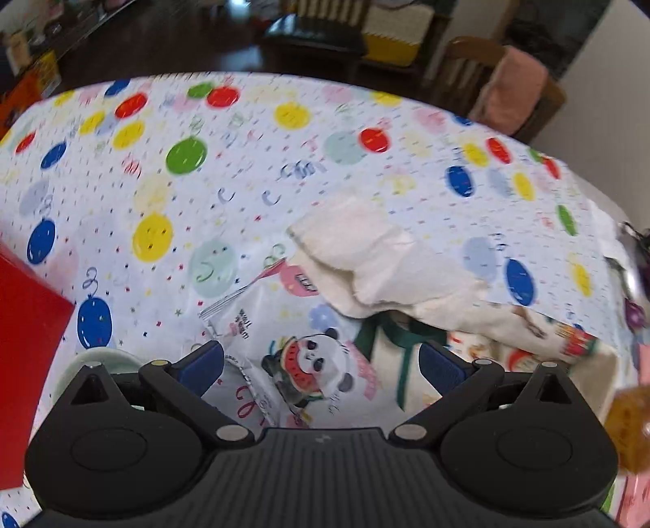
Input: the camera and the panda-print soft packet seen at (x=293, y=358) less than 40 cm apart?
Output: Yes
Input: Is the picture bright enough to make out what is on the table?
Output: Yes, the tabletop is brightly lit and easy to make out.
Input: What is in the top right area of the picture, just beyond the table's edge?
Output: It is a wooden chair with a pinkish cloth draped over its back.
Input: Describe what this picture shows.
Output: A black two-fingered gripper is over a table with a balloon-patterned cover, where a panda-printed plastic packet lies beside crumpled white cloth, with chairs in the background.
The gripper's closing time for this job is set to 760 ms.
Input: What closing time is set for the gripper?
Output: 760 ms
